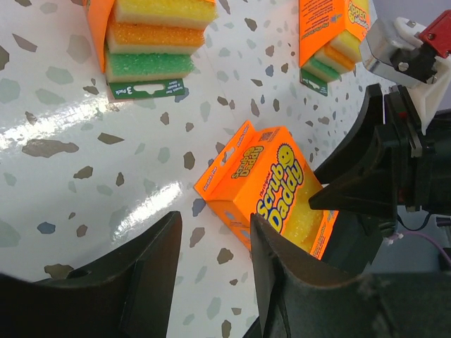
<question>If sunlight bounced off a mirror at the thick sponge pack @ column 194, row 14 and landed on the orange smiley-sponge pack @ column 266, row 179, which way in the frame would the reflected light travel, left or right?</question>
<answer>right</answer>
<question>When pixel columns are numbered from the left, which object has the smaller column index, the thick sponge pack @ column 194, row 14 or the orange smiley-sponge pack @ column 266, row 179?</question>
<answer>the thick sponge pack</answer>
